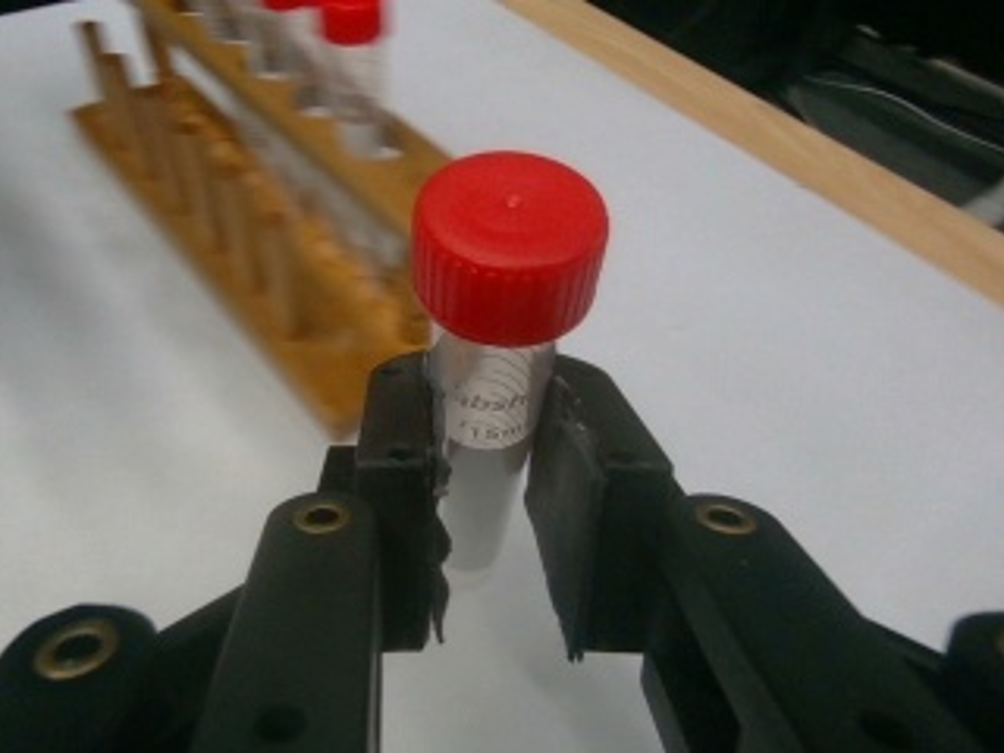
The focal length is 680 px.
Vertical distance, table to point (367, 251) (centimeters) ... 3.8
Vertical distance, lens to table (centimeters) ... 21.8
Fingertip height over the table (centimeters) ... 12.6
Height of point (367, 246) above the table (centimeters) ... 4.1
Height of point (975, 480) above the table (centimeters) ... 0.0
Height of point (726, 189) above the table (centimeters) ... 0.0
